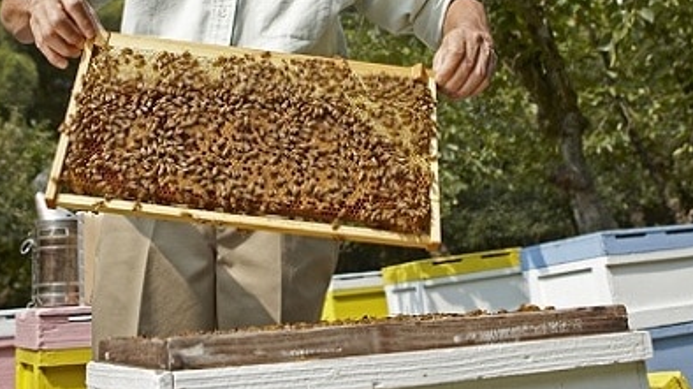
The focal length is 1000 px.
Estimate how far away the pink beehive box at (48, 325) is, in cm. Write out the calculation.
Opposite edges: (14, 329), (91, 327)
Physical size ≈ 25.2 cm
Size in the image = sqrt((91 - 14)^2 + (329 - 327)^2) = 77 px
Distance = focal length * physical size / size in the image = 1000 * 25.2 / 77 = 327.3 cm
